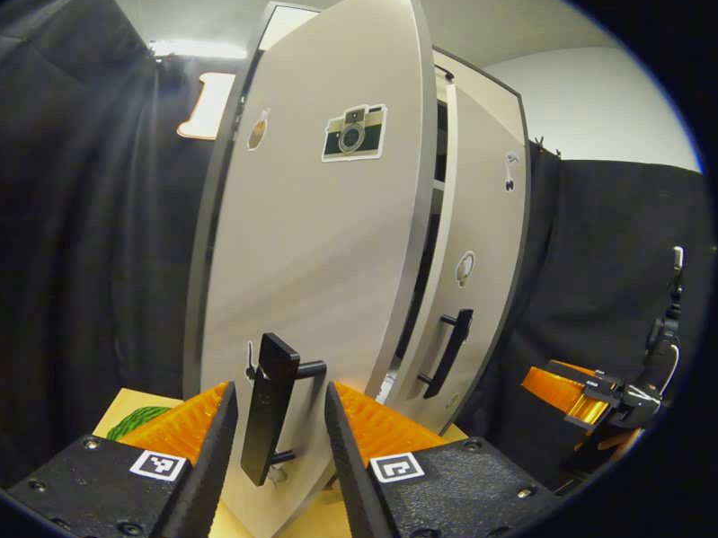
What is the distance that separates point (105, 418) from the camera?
372 millimetres

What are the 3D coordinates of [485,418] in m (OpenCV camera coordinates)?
(0.439, 0.525, 0.736)

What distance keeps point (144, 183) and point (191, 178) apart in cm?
13.9

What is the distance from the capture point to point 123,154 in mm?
518

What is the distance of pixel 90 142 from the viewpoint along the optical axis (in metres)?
0.368

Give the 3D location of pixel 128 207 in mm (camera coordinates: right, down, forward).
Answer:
(-594, -189, 561)

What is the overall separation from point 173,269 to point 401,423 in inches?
29.32

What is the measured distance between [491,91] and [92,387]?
1.222m

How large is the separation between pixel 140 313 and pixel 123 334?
9.2 centimetres

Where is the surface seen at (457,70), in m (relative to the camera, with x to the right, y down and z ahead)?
(0.210, -0.386, 0.375)

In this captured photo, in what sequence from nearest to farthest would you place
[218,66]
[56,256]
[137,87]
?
[56,256] < [137,87] < [218,66]

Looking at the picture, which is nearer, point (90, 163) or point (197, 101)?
point (90, 163)

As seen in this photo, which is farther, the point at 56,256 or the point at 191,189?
the point at 191,189

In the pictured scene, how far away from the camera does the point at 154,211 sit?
1.977 feet

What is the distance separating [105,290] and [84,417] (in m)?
0.430

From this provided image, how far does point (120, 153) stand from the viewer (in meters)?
0.504

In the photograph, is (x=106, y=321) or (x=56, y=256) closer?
(x=56, y=256)

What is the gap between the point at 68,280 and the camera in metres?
0.396

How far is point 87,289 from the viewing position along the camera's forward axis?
46.3 cm

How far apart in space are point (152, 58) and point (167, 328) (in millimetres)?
963

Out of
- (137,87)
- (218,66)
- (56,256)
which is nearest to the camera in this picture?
(56,256)

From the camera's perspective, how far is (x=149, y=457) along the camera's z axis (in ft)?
0.170

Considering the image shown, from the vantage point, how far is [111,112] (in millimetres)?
406
